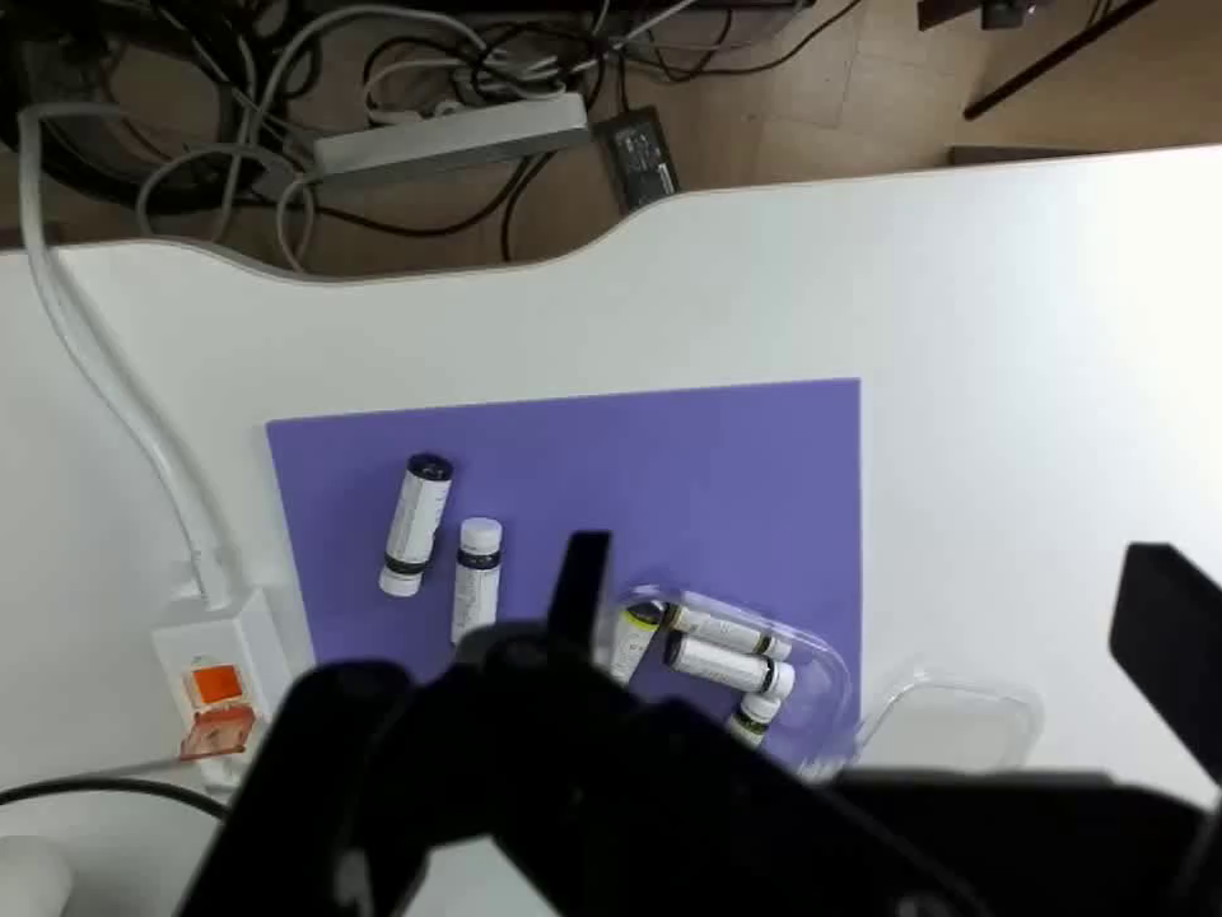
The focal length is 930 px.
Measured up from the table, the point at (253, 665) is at 3.4 centimeters.
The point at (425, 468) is 2.1 centimeters above the table.
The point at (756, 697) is 2.0 centimeters above the table.
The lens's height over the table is 50.1 centimeters.
